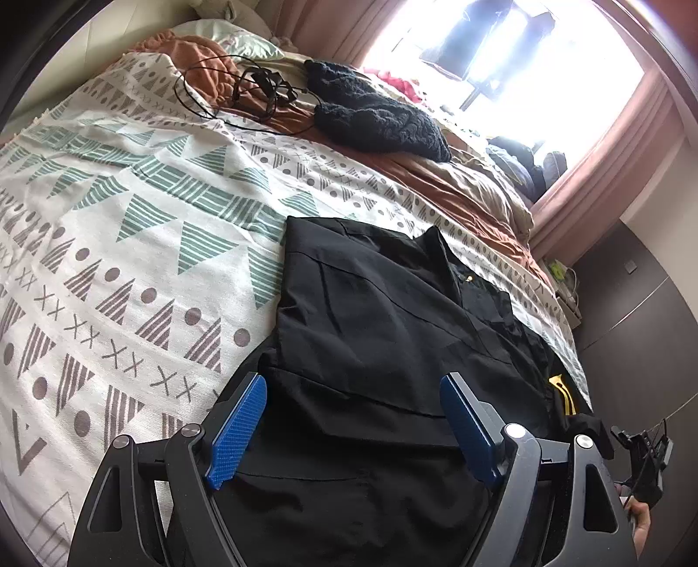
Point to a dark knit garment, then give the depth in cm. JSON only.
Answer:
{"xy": [374, 114], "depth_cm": 53.2}

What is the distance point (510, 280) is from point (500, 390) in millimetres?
429

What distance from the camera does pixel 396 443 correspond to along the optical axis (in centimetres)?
19.2

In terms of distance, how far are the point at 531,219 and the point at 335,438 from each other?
3.976ft

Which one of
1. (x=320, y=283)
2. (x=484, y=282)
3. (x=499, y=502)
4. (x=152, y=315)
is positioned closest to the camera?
(x=499, y=502)

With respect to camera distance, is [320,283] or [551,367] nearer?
[320,283]

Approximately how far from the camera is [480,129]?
1.688 m

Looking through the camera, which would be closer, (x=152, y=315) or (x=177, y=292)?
(x=152, y=315)

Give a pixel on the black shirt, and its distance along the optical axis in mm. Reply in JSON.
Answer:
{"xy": [392, 349], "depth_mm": 245}

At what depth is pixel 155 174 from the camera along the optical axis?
0.824ft

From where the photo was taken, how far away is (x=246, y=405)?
0.092 m

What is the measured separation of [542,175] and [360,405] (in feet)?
6.361

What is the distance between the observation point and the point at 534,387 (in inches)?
13.81

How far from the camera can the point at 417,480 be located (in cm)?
18.2

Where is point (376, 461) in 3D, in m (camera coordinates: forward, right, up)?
(0.180, 0.021, -0.123)

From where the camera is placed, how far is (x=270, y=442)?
15.4cm

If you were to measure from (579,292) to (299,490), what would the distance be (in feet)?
6.788

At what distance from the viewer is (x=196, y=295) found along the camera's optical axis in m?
0.204

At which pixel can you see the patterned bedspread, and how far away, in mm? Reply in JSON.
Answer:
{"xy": [130, 217], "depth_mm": 201}

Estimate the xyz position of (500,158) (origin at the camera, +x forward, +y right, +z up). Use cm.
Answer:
(134.4, 97.8, 93.3)

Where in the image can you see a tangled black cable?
(268, 84)
